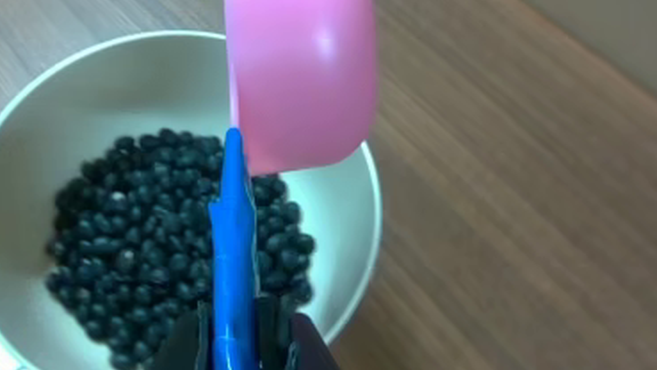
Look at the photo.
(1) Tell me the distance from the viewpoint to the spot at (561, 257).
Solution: 35.8cm from the camera.
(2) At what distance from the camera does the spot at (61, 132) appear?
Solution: Close to 26.3cm.
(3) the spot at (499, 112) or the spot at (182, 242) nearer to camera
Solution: The spot at (182, 242) is nearer the lens.
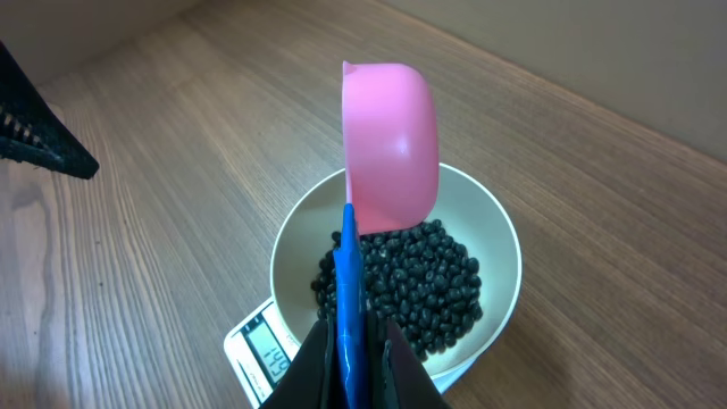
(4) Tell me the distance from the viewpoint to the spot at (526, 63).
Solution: 47.4cm from the camera.
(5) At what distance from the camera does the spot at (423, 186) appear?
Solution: Close to 12.2cm.
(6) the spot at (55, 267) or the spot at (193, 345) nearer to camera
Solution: The spot at (193, 345) is nearer the lens.
